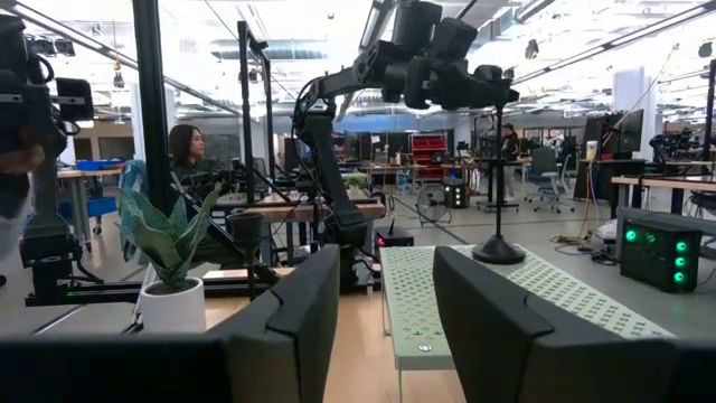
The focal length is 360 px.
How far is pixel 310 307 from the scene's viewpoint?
2.72 inches

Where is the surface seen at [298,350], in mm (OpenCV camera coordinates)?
(-10, 25, 61)

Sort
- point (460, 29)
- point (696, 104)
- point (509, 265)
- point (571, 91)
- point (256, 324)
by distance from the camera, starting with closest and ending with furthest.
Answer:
1. point (256, 324)
2. point (509, 265)
3. point (460, 29)
4. point (696, 104)
5. point (571, 91)

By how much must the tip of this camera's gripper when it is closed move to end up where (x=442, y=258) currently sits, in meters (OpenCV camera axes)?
(0.013, -0.003, -0.012)

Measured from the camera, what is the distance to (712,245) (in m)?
2.991

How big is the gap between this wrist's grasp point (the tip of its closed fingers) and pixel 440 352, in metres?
0.190

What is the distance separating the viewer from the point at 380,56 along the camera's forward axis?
58.6cm

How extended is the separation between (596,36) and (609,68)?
473mm

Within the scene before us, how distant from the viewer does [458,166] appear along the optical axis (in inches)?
212.66

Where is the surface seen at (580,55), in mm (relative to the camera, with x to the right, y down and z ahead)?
(3031, -1940, 4879)

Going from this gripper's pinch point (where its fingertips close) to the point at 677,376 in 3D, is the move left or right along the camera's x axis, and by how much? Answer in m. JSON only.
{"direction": "right", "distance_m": 0.021}

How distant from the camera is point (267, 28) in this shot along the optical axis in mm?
4633

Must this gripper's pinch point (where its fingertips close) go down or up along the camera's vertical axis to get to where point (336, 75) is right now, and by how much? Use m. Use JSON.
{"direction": "up", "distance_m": 0.271}

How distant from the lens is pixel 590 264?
347.1 cm

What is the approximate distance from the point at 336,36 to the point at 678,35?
421.1cm

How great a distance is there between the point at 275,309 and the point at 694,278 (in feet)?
12.545

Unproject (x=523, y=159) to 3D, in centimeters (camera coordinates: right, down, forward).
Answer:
(249.7, -59.2, 542.1)

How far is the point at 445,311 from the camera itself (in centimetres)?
9.4

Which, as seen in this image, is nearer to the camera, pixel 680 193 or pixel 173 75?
pixel 680 193

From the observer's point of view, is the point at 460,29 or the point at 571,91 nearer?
the point at 460,29

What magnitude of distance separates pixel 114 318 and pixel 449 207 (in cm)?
542.0

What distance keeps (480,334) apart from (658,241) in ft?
12.048

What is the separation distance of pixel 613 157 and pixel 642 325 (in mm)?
4161

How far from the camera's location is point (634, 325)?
0.292 meters

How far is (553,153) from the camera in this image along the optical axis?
206.32 inches

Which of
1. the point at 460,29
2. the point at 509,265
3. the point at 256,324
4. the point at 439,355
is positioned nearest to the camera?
the point at 256,324

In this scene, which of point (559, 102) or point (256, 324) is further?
point (559, 102)
